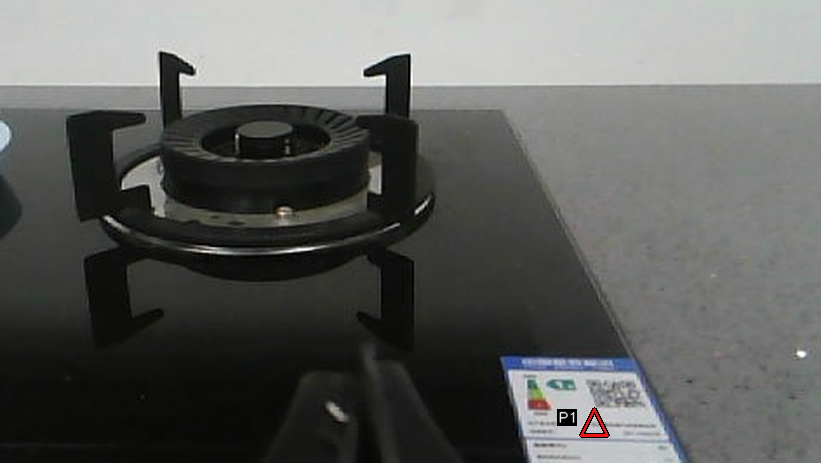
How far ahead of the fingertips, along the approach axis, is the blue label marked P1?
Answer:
12.5 centimetres
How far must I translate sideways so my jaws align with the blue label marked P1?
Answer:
7.4 centimetres right
